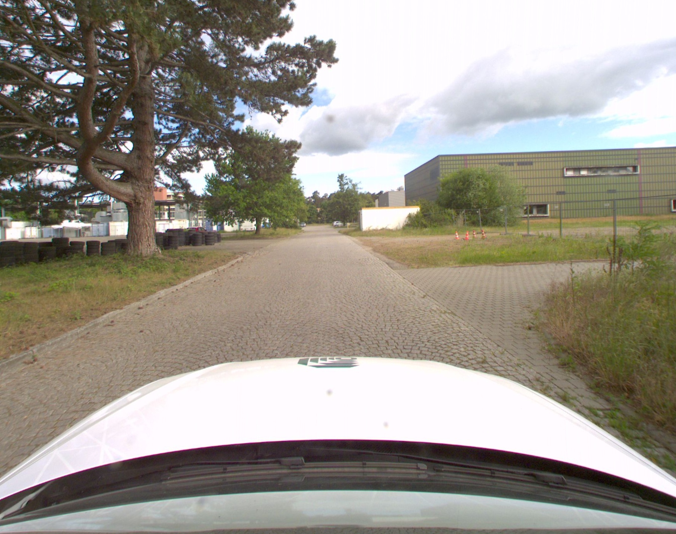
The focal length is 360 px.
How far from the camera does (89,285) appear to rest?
748 cm

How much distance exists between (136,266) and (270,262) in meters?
4.72

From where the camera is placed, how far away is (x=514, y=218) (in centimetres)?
3577

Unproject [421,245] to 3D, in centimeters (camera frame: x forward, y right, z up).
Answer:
(1987, 448, 122)

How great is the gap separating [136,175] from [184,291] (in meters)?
6.57

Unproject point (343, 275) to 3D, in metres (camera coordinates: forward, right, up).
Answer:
(10.15, 0.13, -0.22)

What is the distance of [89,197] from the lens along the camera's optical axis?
1471 cm

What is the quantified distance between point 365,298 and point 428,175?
54.5 meters

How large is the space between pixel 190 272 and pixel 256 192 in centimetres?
2900

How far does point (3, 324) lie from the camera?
4894 mm

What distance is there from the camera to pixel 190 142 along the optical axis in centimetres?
1750

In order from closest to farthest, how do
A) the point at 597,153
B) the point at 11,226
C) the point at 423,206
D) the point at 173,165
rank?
1. the point at 173,165
2. the point at 423,206
3. the point at 597,153
4. the point at 11,226

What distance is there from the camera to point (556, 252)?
12.1 metres

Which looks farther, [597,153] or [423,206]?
[597,153]

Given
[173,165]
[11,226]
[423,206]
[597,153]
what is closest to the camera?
[173,165]

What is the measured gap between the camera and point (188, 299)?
7774mm

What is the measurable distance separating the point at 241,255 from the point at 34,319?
11901mm

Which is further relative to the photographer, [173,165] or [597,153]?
[597,153]

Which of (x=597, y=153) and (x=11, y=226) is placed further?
(x=11, y=226)

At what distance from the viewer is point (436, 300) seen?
7.08 meters

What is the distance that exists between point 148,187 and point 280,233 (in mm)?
31201

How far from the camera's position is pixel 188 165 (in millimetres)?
19548

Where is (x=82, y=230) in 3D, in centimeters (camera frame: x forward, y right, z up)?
(7166, -5270, 742)
